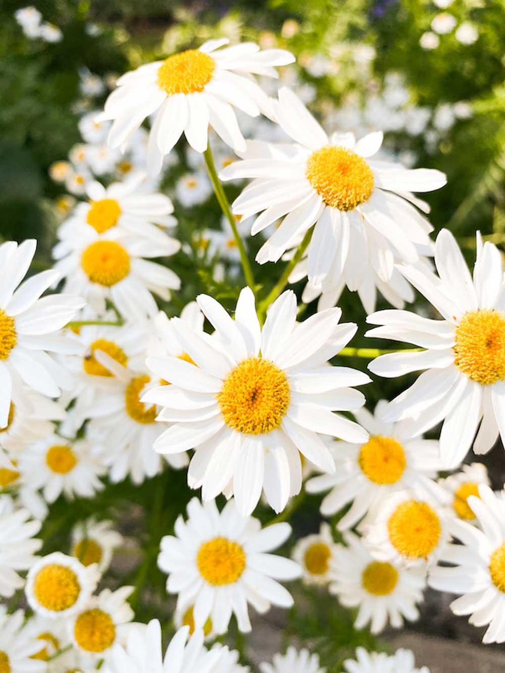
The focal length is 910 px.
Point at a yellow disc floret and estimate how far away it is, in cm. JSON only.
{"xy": [254, 397], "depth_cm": 22.5}
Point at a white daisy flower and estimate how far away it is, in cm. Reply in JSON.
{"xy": [257, 398], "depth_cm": 22.5}
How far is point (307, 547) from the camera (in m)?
0.331
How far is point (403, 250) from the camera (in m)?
0.237
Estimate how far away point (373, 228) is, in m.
0.243
